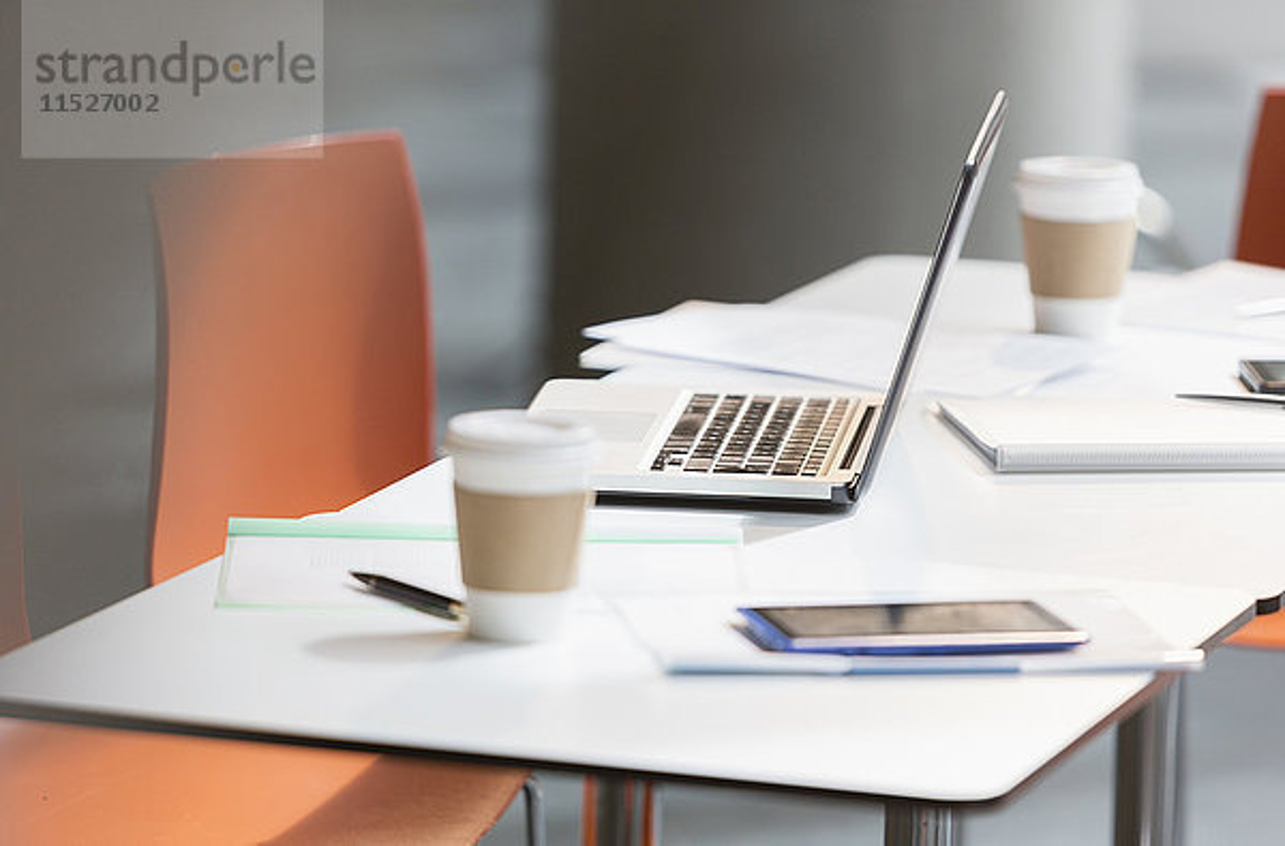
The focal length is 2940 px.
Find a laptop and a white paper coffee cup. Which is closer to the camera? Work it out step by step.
Laptop: pixel (761, 420), depth ~ 216.4 cm
White paper coffee cup: pixel (519, 519), depth ~ 166.2 cm
Compare the depths: 166.2 < 216.4
Closer: white paper coffee cup
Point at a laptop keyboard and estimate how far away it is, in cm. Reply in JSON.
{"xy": [752, 435], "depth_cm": 211.8}
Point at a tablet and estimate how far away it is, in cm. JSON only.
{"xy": [909, 626], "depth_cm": 168.8}
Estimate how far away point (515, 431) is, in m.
1.682
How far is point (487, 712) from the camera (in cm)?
159.1
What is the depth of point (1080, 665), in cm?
164.8
